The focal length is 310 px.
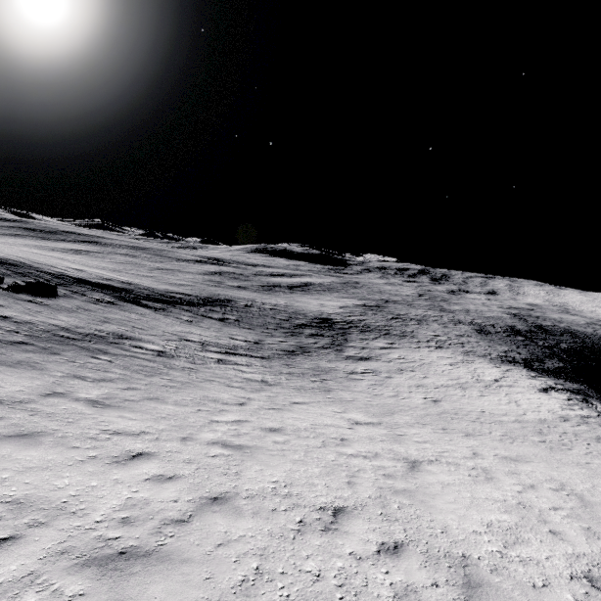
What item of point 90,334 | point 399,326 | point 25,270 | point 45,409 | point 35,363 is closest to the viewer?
point 45,409

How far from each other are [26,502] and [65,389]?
569 centimetres

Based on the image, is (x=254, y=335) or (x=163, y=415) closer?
(x=163, y=415)

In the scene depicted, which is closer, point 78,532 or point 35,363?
point 78,532

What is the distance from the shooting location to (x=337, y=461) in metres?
8.26

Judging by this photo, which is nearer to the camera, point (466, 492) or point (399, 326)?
point (466, 492)

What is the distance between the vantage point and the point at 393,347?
31412 millimetres

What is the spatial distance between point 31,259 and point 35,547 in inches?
1377

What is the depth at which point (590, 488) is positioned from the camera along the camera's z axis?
880 centimetres

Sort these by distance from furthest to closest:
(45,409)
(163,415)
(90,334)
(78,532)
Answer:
1. (90,334)
2. (163,415)
3. (45,409)
4. (78,532)

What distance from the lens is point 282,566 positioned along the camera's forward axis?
427 centimetres

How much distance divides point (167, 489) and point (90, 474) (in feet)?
4.49

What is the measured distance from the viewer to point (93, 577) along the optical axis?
3534 millimetres

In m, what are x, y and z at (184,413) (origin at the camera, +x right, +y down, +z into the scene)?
(-3.54, 3.47, 9.60)

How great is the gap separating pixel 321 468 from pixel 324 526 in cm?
233

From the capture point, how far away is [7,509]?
425 cm

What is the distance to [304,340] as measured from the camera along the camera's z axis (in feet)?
98.0

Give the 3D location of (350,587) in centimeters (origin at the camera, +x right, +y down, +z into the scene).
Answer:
(66, 376, 413)

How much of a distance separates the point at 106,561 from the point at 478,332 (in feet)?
164

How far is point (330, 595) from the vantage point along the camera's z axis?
3.94m

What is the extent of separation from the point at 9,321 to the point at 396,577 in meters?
17.6

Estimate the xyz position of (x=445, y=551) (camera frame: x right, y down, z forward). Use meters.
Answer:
(2.44, 4.23, 5.31)

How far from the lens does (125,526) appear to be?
14.5 feet
